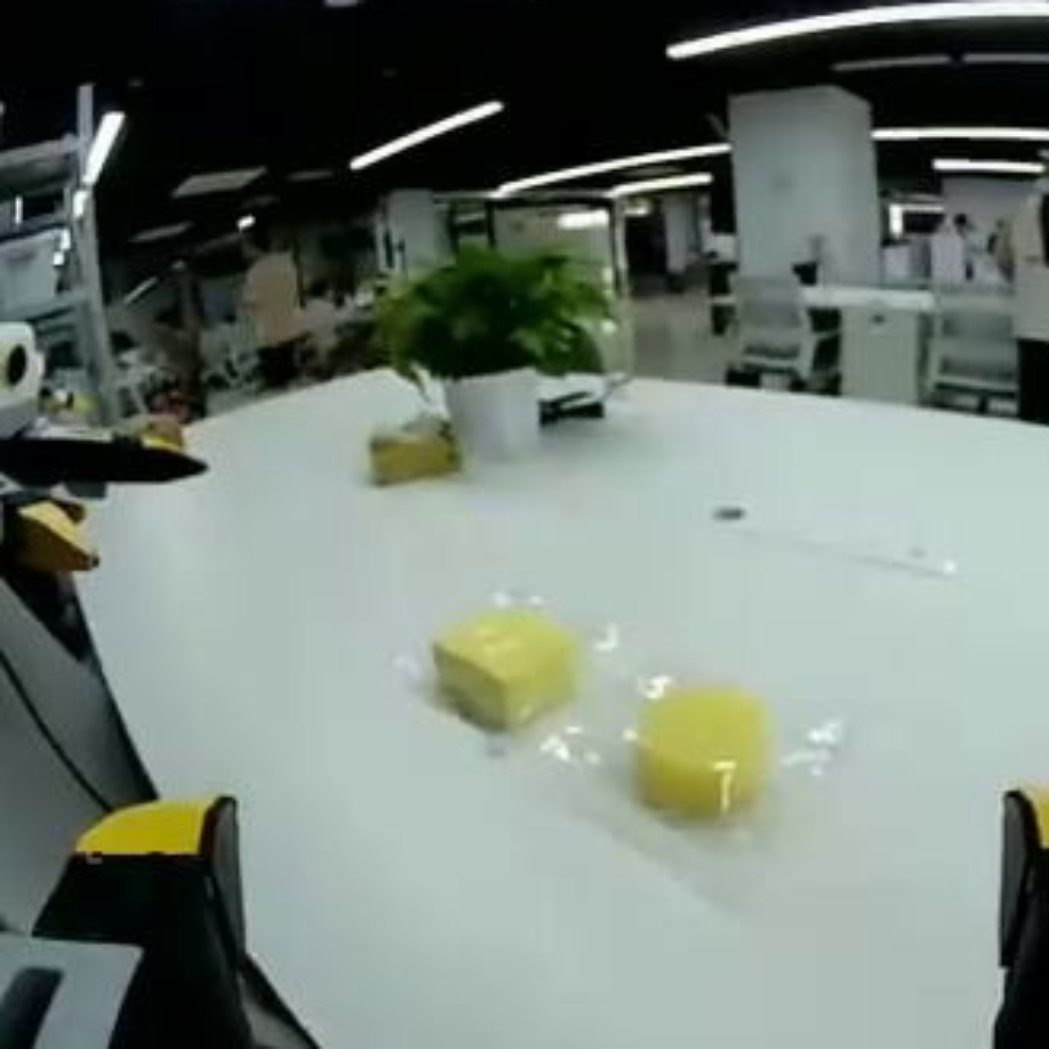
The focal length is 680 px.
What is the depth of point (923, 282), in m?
5.036
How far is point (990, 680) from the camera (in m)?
0.405
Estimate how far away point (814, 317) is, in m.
3.342
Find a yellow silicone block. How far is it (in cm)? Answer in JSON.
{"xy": [502, 661], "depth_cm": 42.4}
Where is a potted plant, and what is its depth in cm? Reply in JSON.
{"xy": [489, 320], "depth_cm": 90.6}
